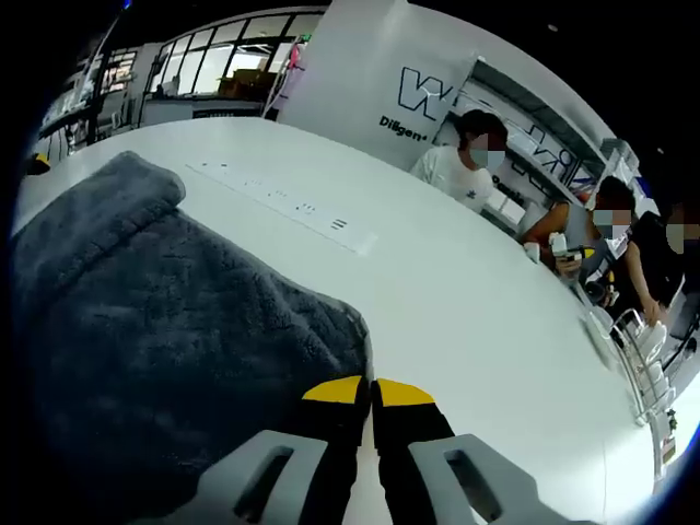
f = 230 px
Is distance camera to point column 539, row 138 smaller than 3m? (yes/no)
yes
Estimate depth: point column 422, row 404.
around 8.2cm
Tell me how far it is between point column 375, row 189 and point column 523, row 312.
around 33.4cm
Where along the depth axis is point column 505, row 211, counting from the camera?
around 178.5cm
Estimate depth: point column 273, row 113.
around 193.5cm
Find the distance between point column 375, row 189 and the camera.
around 41.6cm
